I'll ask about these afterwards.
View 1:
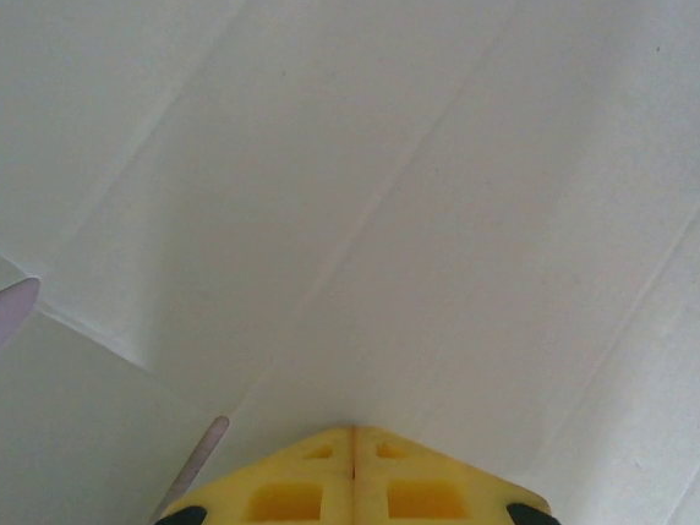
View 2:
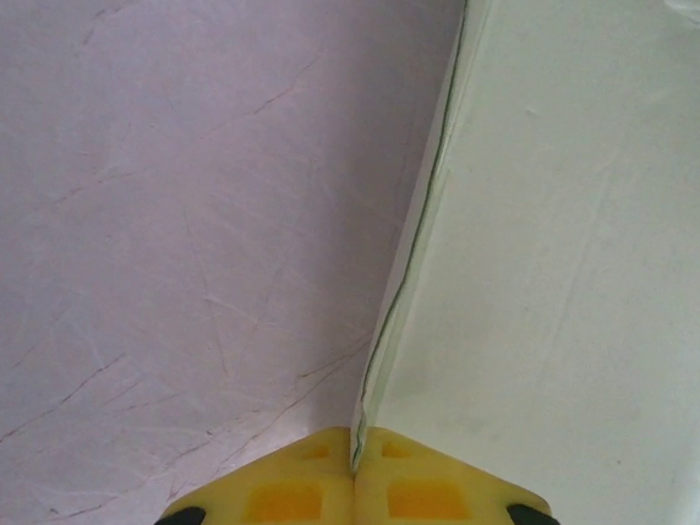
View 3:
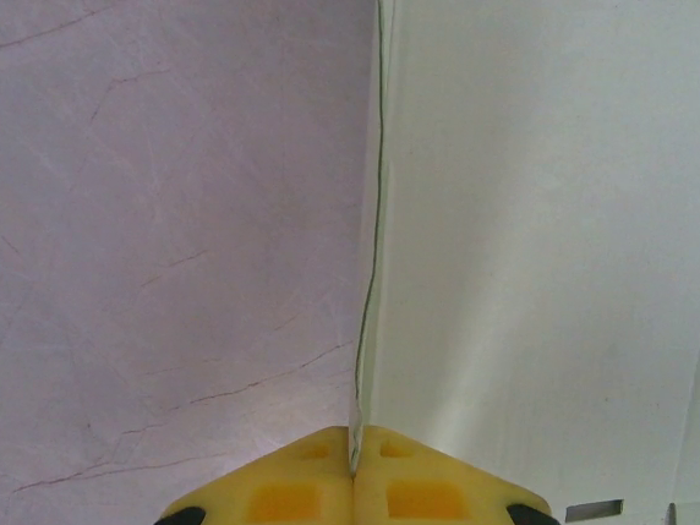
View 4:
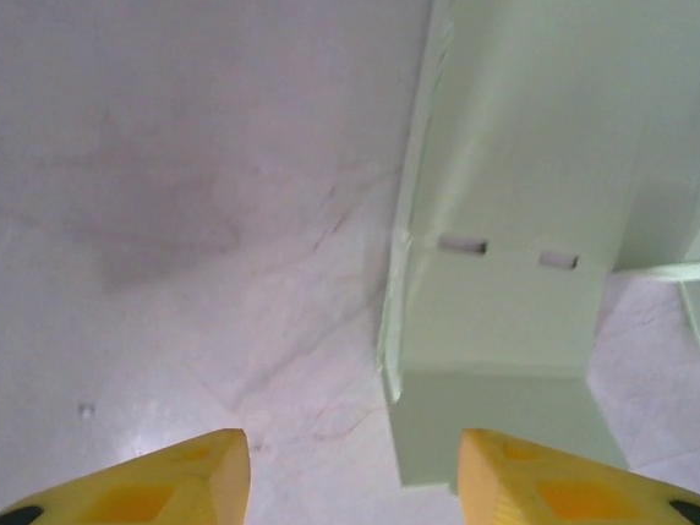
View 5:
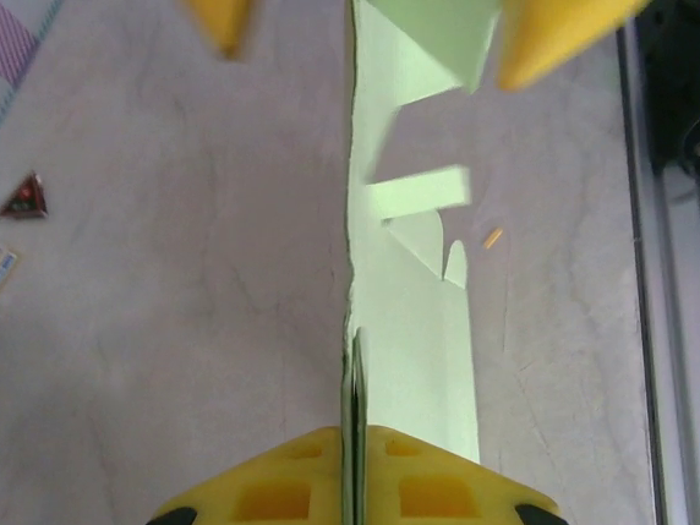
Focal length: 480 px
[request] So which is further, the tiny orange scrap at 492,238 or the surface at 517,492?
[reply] The tiny orange scrap at 492,238.
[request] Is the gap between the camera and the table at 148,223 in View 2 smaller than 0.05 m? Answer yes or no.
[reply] No.
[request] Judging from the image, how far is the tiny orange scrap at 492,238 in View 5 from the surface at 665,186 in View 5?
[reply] Approximately 0.141 m.
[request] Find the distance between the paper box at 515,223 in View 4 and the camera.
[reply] Approximately 0.181 m.
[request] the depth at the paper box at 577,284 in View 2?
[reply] Approximately 0.112 m.
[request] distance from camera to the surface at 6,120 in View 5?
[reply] Approximately 0.603 m.
